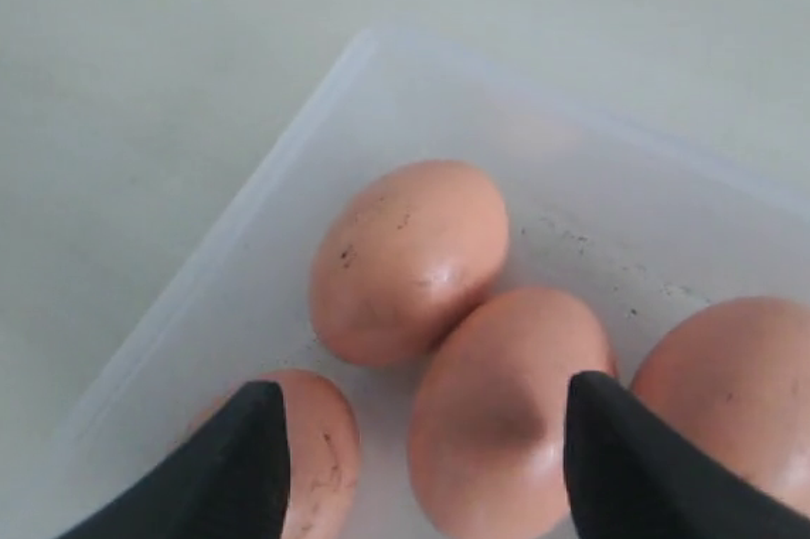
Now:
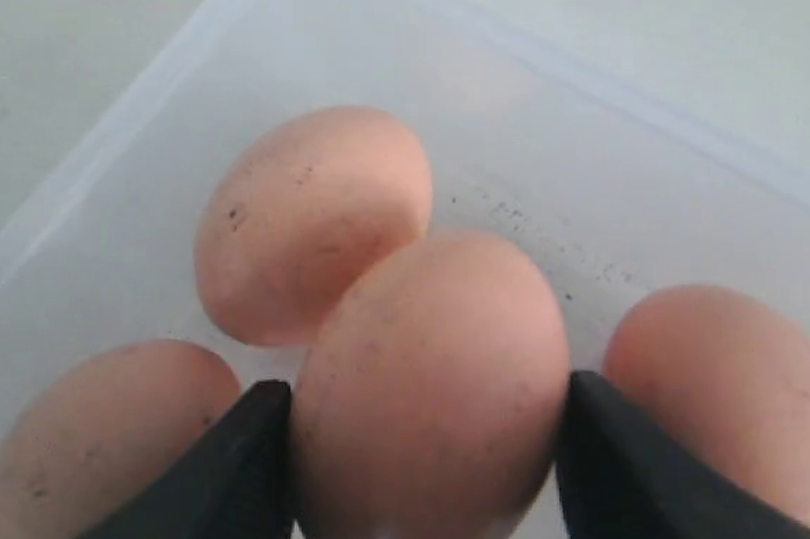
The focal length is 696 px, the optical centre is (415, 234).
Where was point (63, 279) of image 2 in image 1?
[194, 310]
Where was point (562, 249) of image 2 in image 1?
[625, 270]
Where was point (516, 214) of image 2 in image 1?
[581, 239]
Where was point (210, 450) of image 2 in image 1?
on the gripper
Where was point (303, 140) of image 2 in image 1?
[398, 191]
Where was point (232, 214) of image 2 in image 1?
[344, 255]
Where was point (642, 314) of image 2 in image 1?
[696, 330]
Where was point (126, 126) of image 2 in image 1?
[238, 177]
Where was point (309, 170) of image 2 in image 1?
[404, 216]
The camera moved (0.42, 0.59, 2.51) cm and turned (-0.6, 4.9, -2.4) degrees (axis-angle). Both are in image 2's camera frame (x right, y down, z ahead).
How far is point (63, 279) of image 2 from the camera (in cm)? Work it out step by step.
Match in image 1: (194, 310)
Lens distortion: small
Without the rotation = (194, 310) rotated by (0.6, -4.9, 2.4) degrees = (124, 294)
Disparity in x = 124 - 63 = 61 px
Pixels from centre = 124 - 415 = -291 px
Depth = (focal length * move right - pixels from centre * move ahead) / disparity = (696 * 0.42 - (-291) * 2.51) / 61 = (292.32 - (-730.41)) / 61 = 1022.73 / 61 = 16.8 cm
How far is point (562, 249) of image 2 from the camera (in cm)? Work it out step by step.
Match in image 1: (625, 270)
Lens distortion: small
Without the rotation = (625, 270) rotated by (0.6, -4.9, 2.4) degrees = (560, 269)
Disparity in y = 269 - 249 = 20 px
Pixels from centre = 269 - 234 = 35 px
Depth = (focal length * move down - pixels from centre * move ahead) / disparity = (696 * 0.59 - 35 * 2.51) / 20 = (410.64 - 87.85) / 20 = 322.79 / 20 = 16.1 cm
